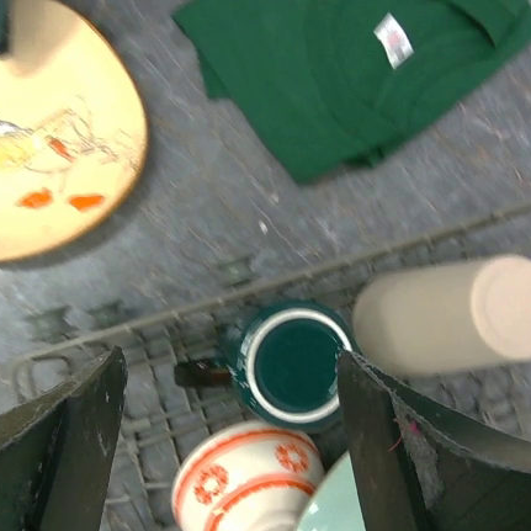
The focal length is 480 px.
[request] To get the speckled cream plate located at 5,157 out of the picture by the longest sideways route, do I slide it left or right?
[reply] Right
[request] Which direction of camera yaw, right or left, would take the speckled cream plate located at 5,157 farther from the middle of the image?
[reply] Right
